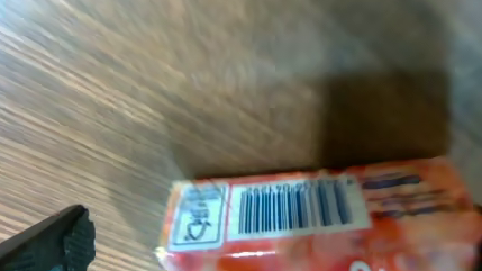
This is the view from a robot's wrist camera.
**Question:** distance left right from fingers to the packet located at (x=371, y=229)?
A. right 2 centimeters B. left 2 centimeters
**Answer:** A

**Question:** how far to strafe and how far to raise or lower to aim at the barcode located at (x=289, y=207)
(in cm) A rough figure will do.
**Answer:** right 0 centimeters, up 1 centimeter

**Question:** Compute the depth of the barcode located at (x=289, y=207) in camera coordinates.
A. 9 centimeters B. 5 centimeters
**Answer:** A

